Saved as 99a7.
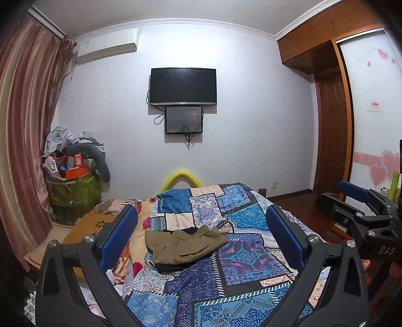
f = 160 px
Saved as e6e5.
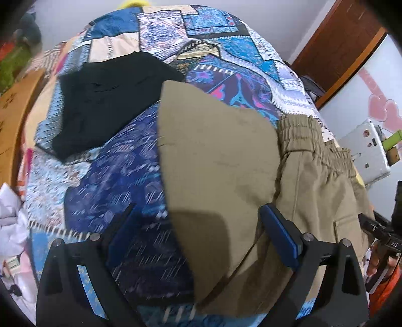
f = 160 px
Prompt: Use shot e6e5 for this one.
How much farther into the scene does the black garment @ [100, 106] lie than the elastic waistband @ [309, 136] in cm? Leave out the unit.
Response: 9

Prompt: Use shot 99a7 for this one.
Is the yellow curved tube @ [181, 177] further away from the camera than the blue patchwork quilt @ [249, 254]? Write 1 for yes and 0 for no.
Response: 1

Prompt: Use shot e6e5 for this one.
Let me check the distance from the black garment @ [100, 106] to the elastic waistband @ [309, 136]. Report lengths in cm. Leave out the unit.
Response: 32

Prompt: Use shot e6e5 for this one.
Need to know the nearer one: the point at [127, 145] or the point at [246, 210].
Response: point at [246, 210]

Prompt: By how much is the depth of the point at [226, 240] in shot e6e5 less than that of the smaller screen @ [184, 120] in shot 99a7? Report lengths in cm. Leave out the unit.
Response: 150

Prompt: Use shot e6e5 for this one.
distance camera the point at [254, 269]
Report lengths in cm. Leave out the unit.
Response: 9

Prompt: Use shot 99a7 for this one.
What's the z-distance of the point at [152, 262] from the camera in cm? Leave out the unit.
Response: 45

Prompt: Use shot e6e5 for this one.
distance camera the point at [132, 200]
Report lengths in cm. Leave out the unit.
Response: 12

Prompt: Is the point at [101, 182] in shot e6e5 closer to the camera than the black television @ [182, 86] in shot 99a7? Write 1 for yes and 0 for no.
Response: 1

